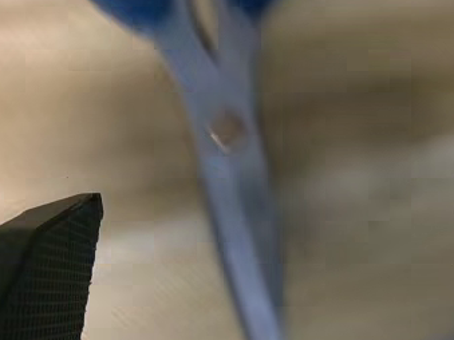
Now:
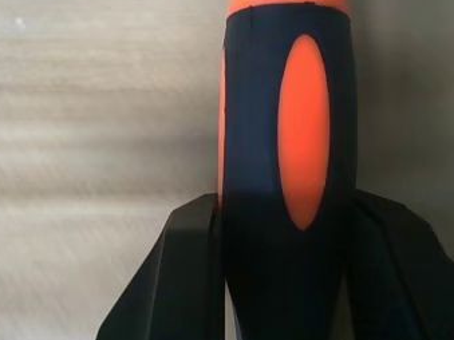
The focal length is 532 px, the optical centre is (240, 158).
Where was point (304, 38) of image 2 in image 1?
out of view
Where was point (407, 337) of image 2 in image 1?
on the gripper
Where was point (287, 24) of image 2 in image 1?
out of view
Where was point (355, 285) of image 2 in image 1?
on the gripper
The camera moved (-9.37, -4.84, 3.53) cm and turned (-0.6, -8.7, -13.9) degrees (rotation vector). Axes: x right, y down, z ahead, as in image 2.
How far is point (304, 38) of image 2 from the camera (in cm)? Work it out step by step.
Same point in image 1: out of view, so can't triangulate
Estimated depth ≈ 8.5 cm
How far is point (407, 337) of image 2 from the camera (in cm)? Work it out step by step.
Same point in image 1: it moves with the camera, so can't triangulate
Estimated depth ≈ 6.5 cm
